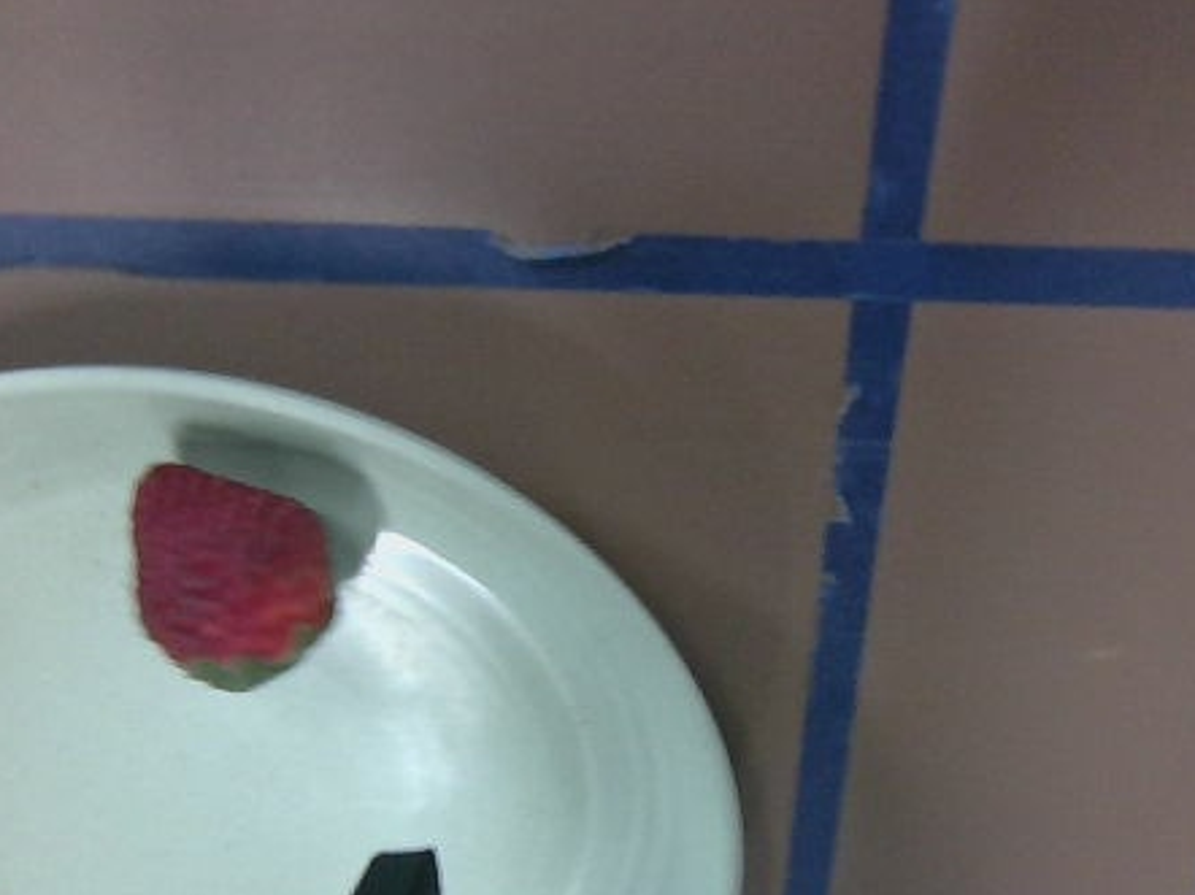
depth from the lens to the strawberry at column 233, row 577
Roughly 19.6 cm from the viewpoint.
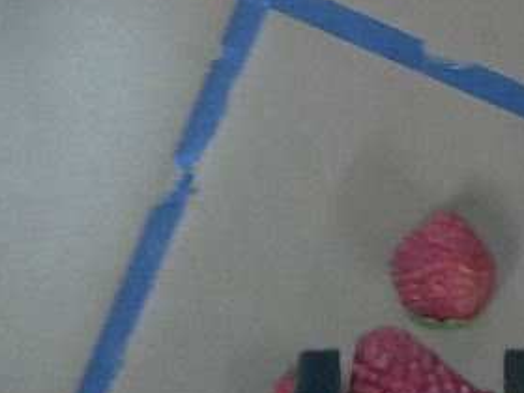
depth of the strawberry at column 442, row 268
Roughly 25.1 cm from the viewpoint.
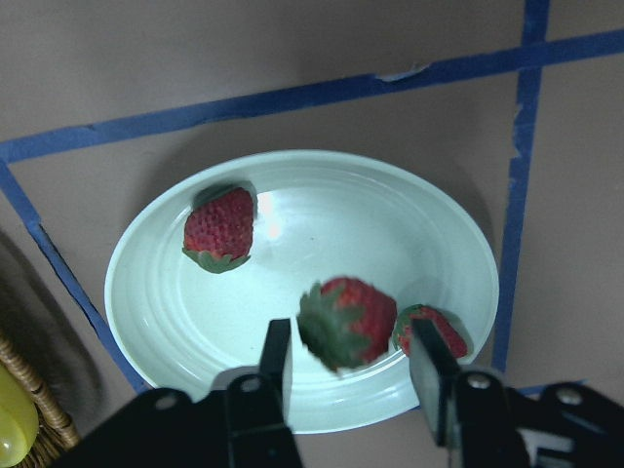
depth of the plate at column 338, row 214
Roughly 21.7 cm from the viewpoint.
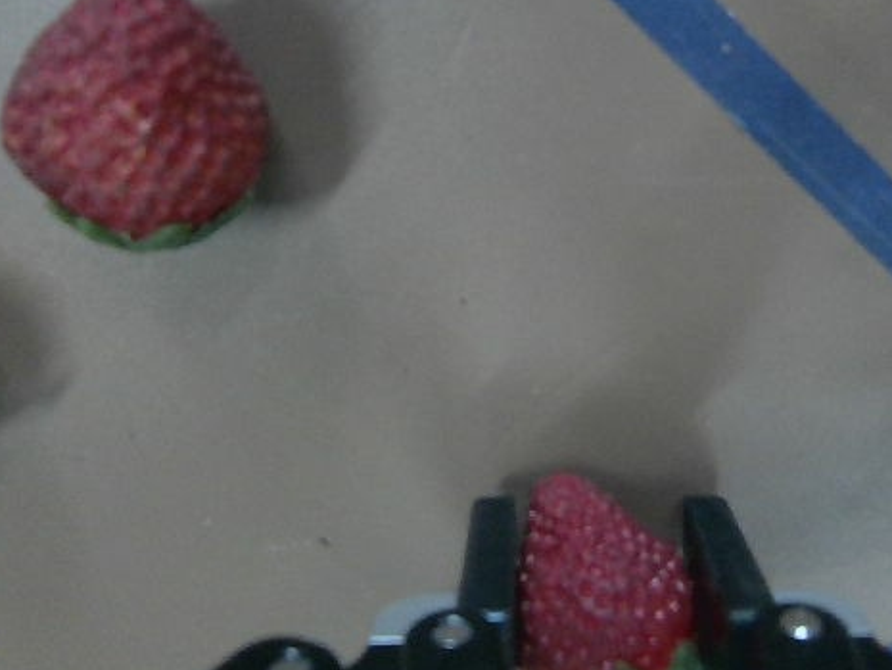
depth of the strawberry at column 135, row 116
Roughly 10.5 cm from the viewpoint.
